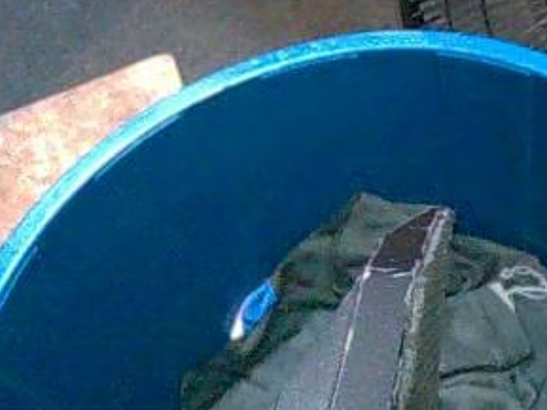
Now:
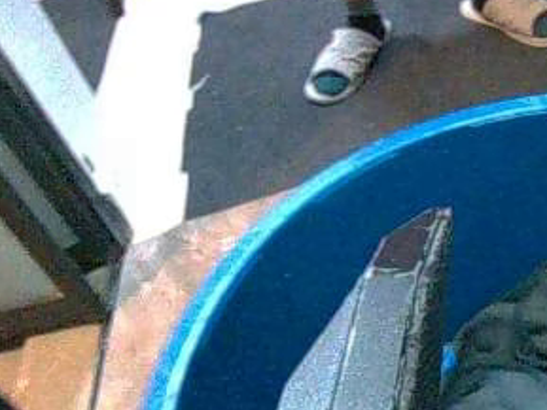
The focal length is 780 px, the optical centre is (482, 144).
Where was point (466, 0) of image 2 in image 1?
out of view
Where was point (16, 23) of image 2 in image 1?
out of view
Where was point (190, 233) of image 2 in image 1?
out of view
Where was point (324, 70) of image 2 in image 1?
out of view
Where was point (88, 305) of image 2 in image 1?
out of view
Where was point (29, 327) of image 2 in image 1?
out of view
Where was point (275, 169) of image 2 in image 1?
[81, 53]
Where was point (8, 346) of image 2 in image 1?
out of view
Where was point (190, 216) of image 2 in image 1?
out of view
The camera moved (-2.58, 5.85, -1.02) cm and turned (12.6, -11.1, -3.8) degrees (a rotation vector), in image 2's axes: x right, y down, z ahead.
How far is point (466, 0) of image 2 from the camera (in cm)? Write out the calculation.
Match in image 1: out of view, so can't triangulate
Depth by eye ≈ 153.8 cm
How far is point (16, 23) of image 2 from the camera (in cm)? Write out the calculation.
Match in image 1: out of view, so can't triangulate
Depth by eye ≈ 107.5 cm
